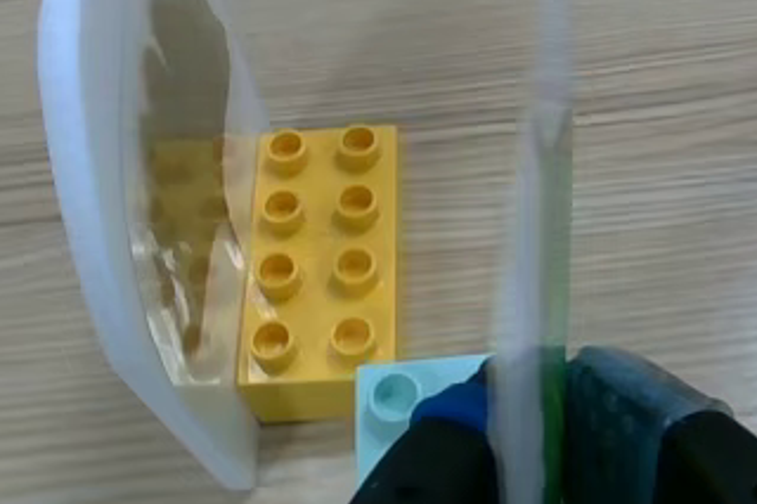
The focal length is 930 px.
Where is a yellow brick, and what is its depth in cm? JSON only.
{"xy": [315, 270], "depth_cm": 19.3}
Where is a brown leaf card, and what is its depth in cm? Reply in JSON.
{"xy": [166, 124], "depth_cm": 14.8}
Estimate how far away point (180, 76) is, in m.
0.15
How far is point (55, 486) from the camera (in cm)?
20.6
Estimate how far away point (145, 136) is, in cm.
13.8
